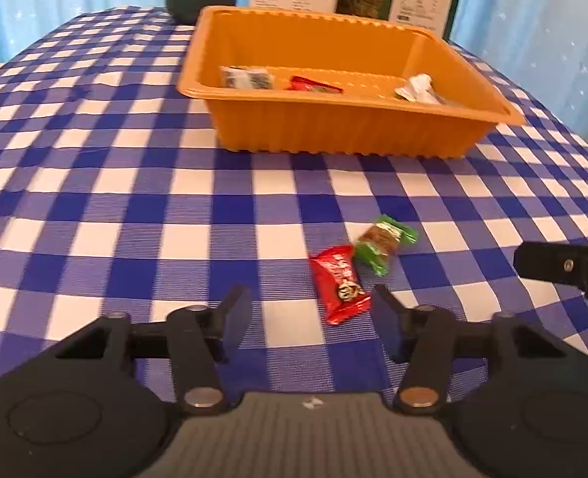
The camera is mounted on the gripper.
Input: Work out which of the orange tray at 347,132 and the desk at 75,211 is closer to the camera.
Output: The desk.
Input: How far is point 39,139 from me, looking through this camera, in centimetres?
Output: 25.6 cm.
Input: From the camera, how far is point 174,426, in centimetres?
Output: 5.6 cm.
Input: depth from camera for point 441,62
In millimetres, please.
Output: 349 mm.
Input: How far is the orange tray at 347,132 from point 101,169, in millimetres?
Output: 185 mm.
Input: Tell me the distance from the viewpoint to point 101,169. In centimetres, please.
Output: 24.2 cm.
